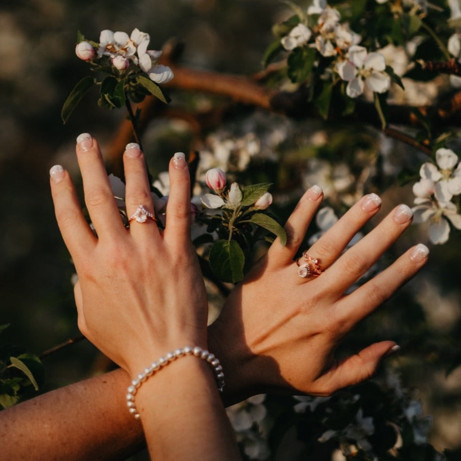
I want to know how far pixel (179, 394) is from the camera. Answer in cm. Answer in JSON.
Answer: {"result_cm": 58.0}
Distance of the pearl bracelet from the lens (cm)? Answer in JSON.
Answer: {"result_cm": 59.4}
Checking: how far is the moonstone ring near (141, 215) from my camera right now (cm)? Answer in JSON.
Answer: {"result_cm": 61.8}
What distance is there between the moonstone ring near (141, 215) and the rose gold ring near (309, 266) (cm)? Answer in JSON.
Answer: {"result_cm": 13.1}
What is the depth value of the rose gold ring near (309, 266) (cm)? Answer in JSON.
Answer: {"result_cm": 64.9}
Let me check the distance from pixel (261, 297) to the pearl bracelet near (164, 363). Answer in cm. Answer in JSON.
Answer: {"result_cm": 10.6}
In this picture, how far from the camera is pixel (322, 283) (cm)? Answer in JSON.
Answer: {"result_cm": 64.7}
